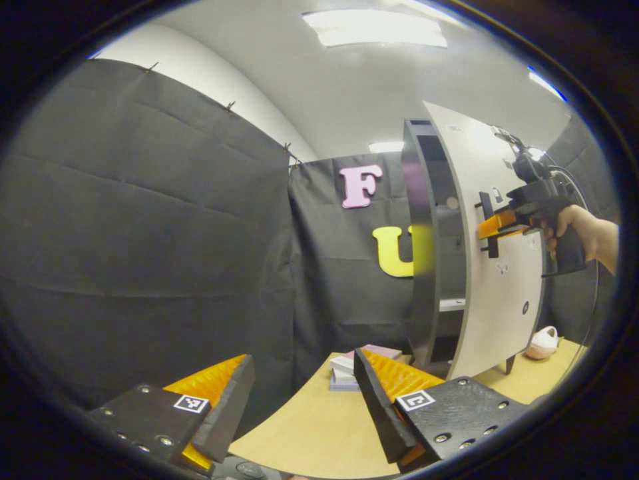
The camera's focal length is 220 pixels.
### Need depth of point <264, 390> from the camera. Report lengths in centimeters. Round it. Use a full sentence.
Relative to the camera, point <264, 390> sits at a depth of 83 cm.

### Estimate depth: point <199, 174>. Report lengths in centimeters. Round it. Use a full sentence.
Point <199, 174> has a depth from the camera of 73 cm.

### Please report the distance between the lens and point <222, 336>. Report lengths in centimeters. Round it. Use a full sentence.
In camera coordinates, point <222, 336> has a depth of 73 cm.

